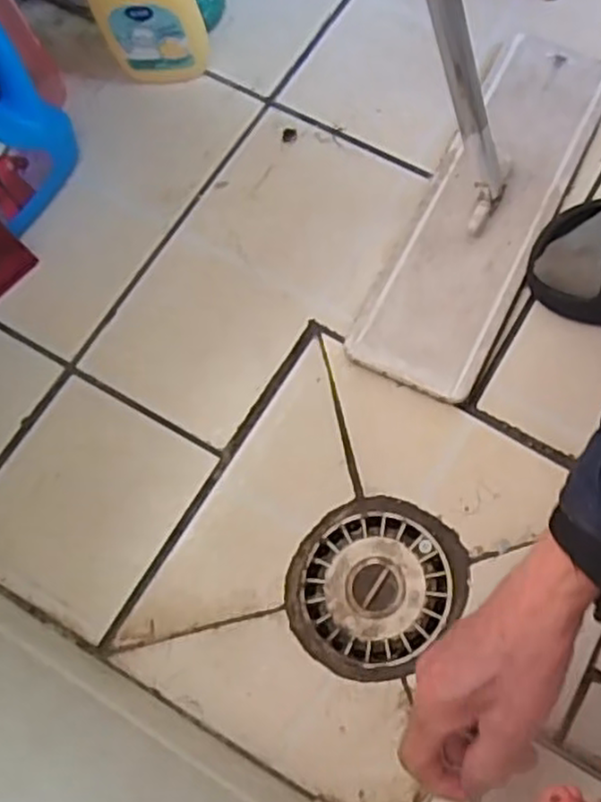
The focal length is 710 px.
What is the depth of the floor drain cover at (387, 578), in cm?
54.0
